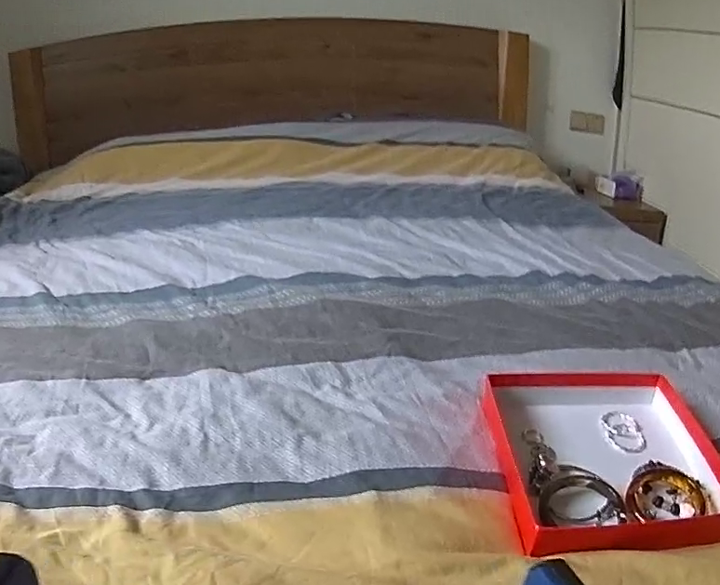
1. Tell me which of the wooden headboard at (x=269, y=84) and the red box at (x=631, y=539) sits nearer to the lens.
red box
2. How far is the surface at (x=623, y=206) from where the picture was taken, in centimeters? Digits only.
198.7
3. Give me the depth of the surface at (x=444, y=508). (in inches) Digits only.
16.2
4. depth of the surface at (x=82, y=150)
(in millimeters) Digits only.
1821
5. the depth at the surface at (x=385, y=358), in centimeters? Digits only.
62.1
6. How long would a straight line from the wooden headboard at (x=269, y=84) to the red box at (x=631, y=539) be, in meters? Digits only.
1.826
